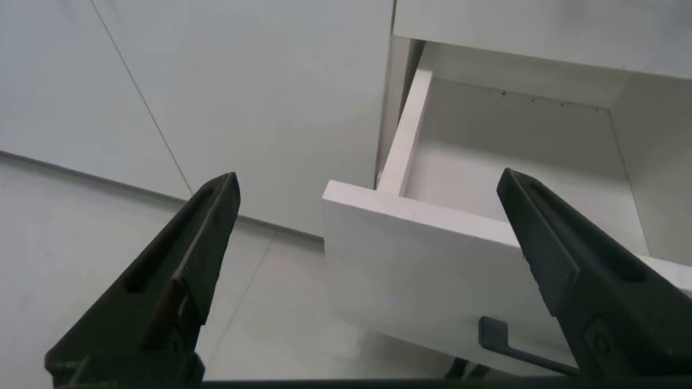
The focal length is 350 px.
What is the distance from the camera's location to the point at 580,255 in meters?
0.09

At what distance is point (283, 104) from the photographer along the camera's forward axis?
461 mm

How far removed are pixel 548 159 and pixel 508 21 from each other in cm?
25.4

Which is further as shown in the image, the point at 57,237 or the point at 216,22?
the point at 57,237

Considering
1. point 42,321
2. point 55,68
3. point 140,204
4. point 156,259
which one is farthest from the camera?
point 140,204

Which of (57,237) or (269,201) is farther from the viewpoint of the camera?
(57,237)

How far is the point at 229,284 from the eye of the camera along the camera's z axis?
0.69 meters

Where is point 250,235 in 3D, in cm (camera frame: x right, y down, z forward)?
(-19.3, 8.0, 75.1)

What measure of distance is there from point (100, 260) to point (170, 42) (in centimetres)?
53.2

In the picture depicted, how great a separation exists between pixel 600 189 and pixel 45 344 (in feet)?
3.10

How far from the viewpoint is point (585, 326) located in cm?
8.3

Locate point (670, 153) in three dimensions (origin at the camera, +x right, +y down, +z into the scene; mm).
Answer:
(387, -50, 413)

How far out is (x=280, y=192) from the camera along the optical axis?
600mm

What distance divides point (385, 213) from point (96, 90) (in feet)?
1.80

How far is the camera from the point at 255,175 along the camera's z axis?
0.58 metres

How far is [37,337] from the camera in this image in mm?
655

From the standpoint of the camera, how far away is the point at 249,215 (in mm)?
681

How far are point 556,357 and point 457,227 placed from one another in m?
0.17

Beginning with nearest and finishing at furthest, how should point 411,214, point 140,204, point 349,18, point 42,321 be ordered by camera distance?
point 411,214 < point 349,18 < point 42,321 < point 140,204

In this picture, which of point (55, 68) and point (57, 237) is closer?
point (55, 68)

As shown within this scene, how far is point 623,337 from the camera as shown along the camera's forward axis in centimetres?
7.2

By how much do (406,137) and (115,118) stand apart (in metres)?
0.51

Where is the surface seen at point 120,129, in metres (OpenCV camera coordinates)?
(-0.377, -0.116, 0.605)
